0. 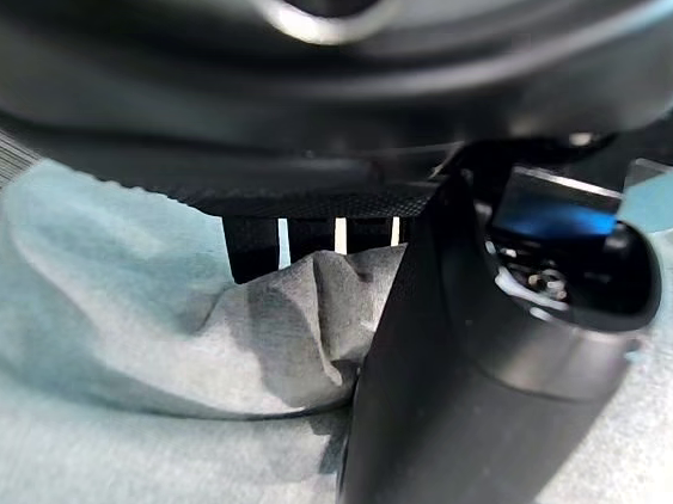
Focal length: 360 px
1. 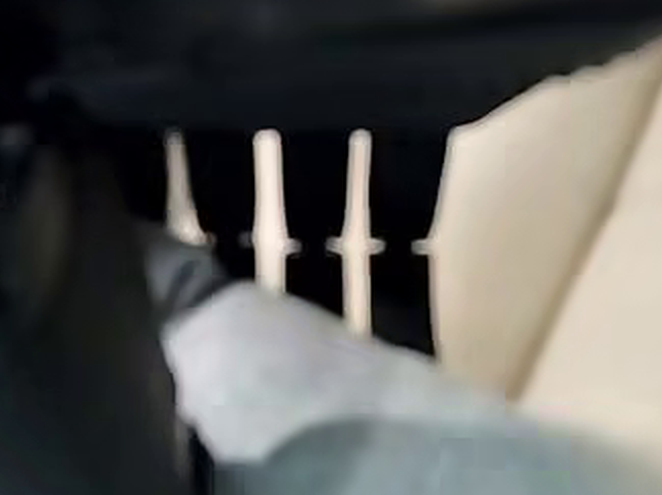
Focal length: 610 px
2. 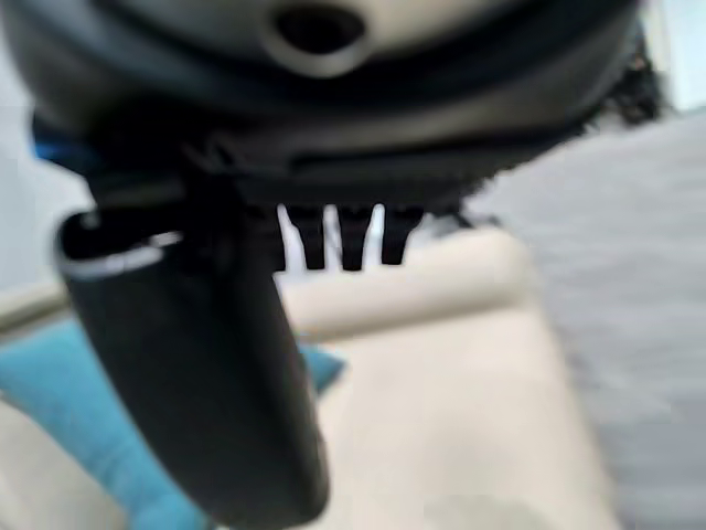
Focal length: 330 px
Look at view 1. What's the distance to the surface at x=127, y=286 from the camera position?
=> From the look of it, the surface at x=127, y=286 is 7.1 centimeters from the camera.
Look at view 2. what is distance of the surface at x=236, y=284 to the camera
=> The camera depth at the surface at x=236, y=284 is 6.3 centimeters.
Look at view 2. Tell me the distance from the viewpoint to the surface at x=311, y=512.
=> The picture puts the surface at x=311, y=512 at a depth of 10.0 centimeters.
